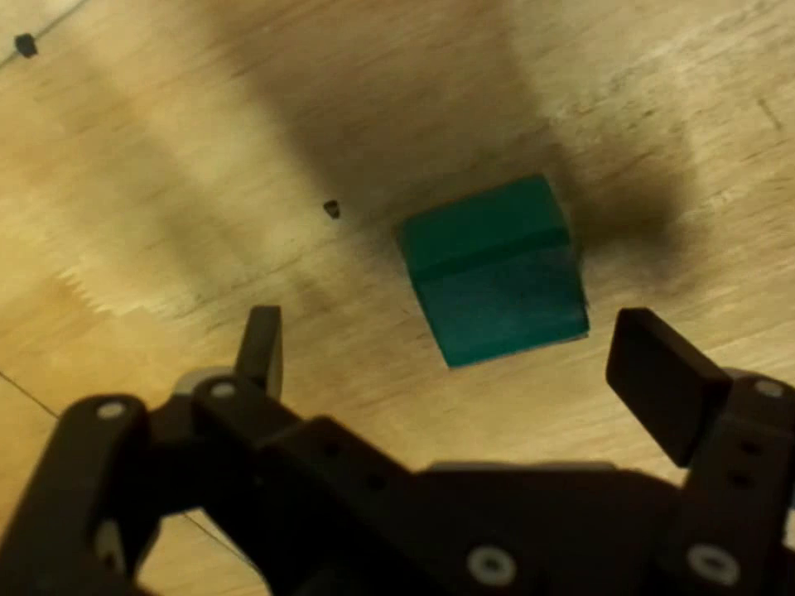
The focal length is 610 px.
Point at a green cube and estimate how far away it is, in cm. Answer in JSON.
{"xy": [489, 255], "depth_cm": 14.6}
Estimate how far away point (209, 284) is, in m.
0.192
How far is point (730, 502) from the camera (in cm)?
7.9
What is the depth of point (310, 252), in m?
0.182
